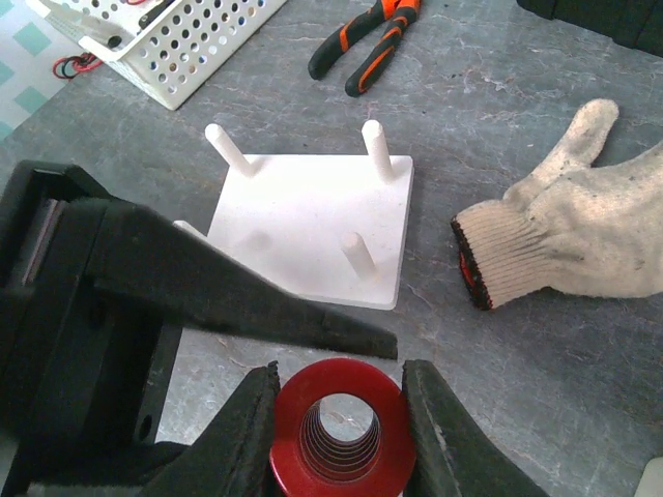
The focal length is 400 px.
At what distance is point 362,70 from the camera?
1.146ft

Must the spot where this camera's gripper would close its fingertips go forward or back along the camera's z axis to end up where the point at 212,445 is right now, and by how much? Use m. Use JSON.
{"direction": "back", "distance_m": 0.036}

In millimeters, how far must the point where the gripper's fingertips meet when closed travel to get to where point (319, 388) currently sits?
11

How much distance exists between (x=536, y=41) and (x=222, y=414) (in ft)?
1.267

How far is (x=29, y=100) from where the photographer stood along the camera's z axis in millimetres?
518

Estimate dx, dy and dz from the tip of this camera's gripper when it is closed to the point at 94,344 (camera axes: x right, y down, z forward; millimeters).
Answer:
(-59, -9, 3)

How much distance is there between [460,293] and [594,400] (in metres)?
0.096

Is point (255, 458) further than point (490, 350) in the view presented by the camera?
No

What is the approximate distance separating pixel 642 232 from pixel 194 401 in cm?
31.9

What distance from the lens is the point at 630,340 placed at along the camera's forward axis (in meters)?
0.237

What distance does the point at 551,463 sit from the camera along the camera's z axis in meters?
0.224

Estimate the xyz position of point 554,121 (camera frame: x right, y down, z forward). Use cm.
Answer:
(17.2, -9.5, 30.4)

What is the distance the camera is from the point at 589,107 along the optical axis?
283 millimetres

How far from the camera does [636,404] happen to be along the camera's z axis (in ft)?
0.737

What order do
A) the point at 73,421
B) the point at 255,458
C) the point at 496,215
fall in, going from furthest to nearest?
the point at 496,215
the point at 73,421
the point at 255,458

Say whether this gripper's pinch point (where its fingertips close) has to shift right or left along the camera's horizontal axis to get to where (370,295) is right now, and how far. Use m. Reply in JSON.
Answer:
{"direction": "right", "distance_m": 0.028}

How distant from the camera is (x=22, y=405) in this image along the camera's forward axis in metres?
0.084

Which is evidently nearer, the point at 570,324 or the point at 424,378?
the point at 424,378

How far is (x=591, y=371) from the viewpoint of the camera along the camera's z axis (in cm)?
23.6

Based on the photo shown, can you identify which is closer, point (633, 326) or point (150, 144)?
point (633, 326)

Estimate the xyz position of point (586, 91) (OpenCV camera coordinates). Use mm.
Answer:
(198, -119, 306)

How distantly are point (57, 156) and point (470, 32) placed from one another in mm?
451

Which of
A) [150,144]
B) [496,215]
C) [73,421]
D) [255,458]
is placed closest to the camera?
[255,458]

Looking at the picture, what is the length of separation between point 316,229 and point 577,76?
0.781ft

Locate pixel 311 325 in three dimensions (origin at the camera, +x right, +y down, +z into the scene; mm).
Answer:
(-5, 21, 110)

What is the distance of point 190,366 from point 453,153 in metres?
0.262

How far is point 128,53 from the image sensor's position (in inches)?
13.89
